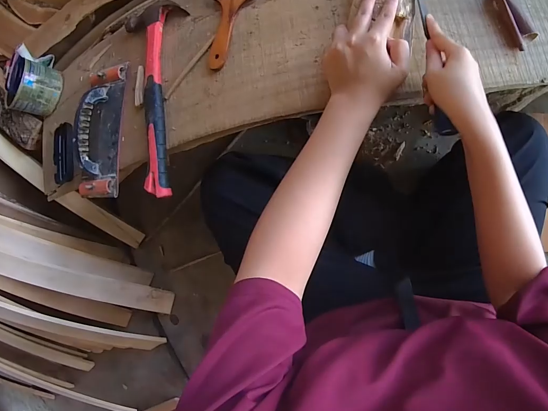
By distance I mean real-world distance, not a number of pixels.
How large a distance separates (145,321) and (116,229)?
266mm

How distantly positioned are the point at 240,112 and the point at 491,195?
334 mm

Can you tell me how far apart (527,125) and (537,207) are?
5.28 inches

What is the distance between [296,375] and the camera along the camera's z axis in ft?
0.874

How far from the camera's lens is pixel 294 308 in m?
0.329

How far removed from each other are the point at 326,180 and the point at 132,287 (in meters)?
0.619

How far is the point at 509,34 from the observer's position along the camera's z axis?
31.3cm

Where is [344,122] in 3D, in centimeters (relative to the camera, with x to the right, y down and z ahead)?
(7.3, -8.9, 33.6)

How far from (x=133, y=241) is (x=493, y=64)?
0.889m

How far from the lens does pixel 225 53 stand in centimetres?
43.5

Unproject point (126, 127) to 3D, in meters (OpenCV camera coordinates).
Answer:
(-0.254, -0.127, 0.497)

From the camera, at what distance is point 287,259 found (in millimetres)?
332

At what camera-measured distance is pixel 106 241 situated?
30.73 inches

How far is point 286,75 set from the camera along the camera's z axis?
1.363 ft

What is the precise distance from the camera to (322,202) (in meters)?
0.343

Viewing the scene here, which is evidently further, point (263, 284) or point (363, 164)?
point (363, 164)

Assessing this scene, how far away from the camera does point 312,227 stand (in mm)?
342

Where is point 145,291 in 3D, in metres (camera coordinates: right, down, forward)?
(-0.340, 0.207, 0.768)

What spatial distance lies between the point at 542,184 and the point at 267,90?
433mm
